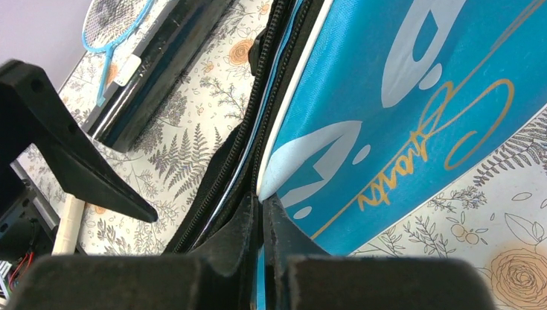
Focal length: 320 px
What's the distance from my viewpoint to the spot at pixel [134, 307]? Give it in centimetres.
3.0 centimetres, roughly.

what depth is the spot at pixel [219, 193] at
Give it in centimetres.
Approximately 14.5 centimetres.

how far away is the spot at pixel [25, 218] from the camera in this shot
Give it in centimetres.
The camera is 46.2 centimetres from the spot at pixel [25, 218].

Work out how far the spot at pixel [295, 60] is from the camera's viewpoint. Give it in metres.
Depth: 0.120 metres.

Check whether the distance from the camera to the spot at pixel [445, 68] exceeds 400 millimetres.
nope

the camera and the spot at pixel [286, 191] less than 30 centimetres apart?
yep

